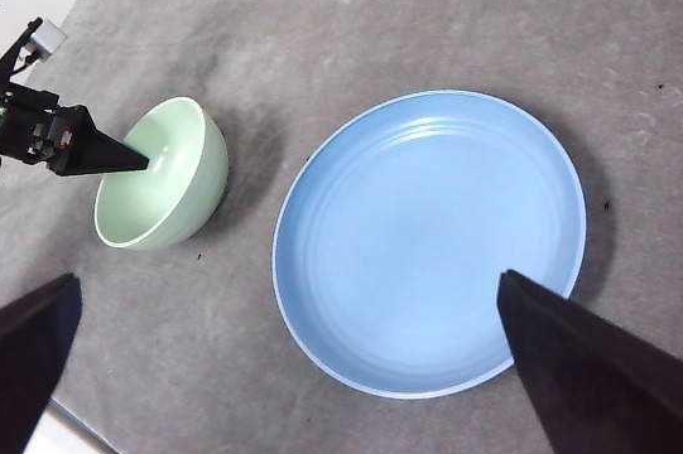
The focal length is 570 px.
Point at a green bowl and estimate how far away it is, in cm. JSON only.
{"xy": [148, 208], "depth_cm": 51.1}
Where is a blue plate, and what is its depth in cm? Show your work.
Pixel: (443, 189)
Edges: (322, 367), (531, 116)
Span in the image = √((531 − 322)² + (367 − 116)²) = 327 px
Real span ≈ 19.4 cm
Distance from the camera = focal length × real span / span in the image = 570 × 19.4 / 327 = 33.8 cm
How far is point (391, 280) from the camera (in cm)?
36.2
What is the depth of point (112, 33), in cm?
74.8
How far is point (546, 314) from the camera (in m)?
0.100
